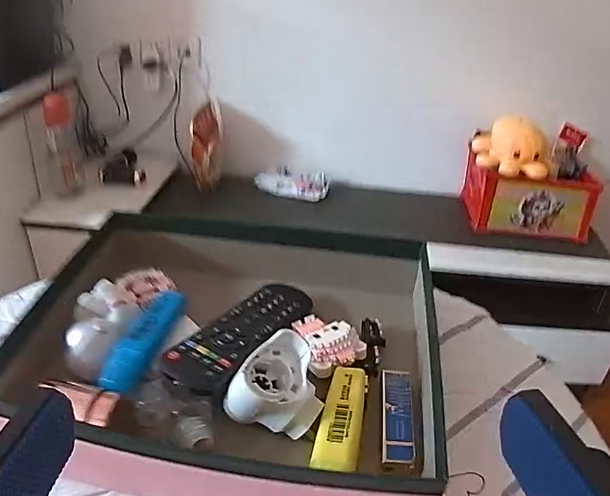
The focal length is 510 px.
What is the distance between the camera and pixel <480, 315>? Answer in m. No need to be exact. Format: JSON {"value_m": 0.43}
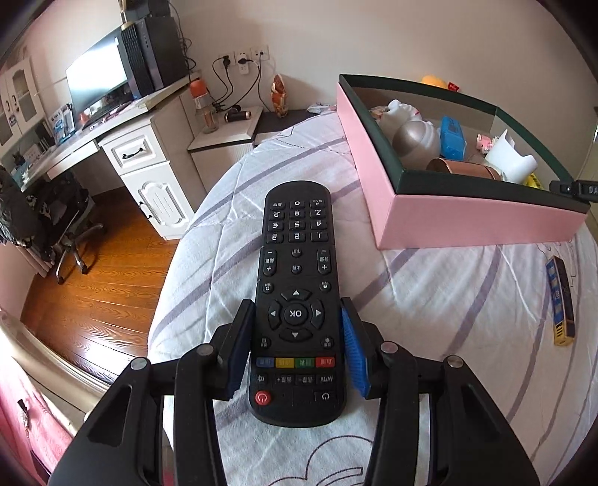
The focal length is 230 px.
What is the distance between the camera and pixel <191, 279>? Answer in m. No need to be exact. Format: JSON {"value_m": 0.14}
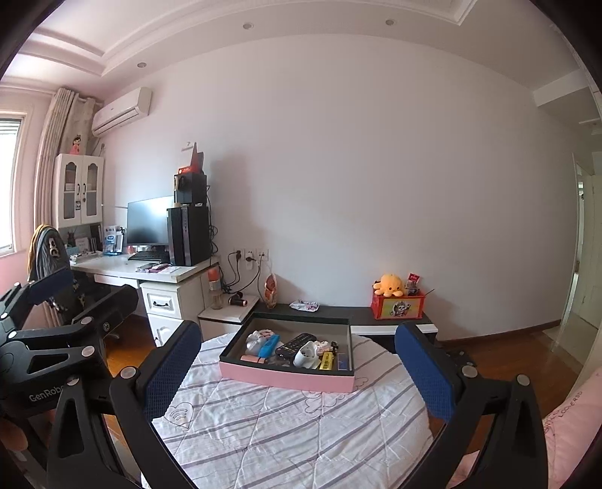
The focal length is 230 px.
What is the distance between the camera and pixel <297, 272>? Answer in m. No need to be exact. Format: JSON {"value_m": 1.61}
